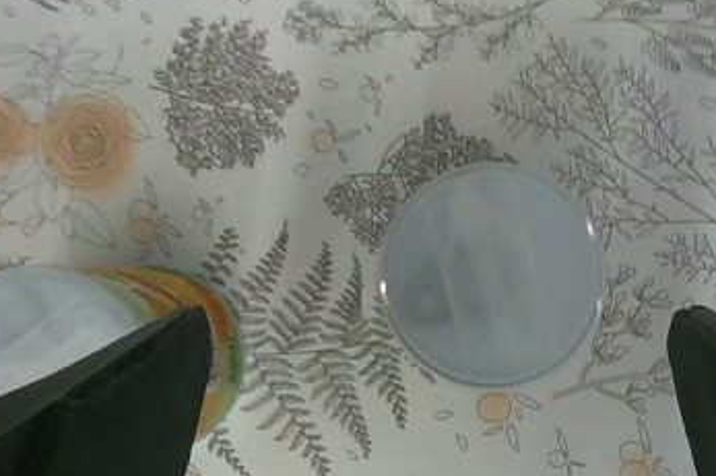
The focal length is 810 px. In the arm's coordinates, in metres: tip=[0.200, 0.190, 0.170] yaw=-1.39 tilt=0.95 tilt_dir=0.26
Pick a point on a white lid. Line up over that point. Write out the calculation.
White lid: pixel (494, 268)
Spot straight below the gripper: (477, 311)
Offset right in the image ≈ 0.004 m
Offset up in the image ≈ 0.012 m
Image right, in the arm's axes = (cos(yaw), sin(yaw)) = (cos(-1.39), sin(-1.39)) = (0.180, -0.984)
Image up, in the arm's axes = (-sin(yaw), cos(yaw)) = (0.984, 0.180)
Move = offset right · image right + offset up · image up = 0.004 · (0.180, -0.984) + 0.012 · (0.984, 0.180) = (0.013, -0.002) m
New position = tip + move = (0.200, 0.190) + (0.013, -0.002) = (0.213, 0.188) m
Distance to move = √(0.013² + (-0.002)²) = 0.013 m
Already lined up (within 0.02 m)? 0.013 < 0.02, so yes
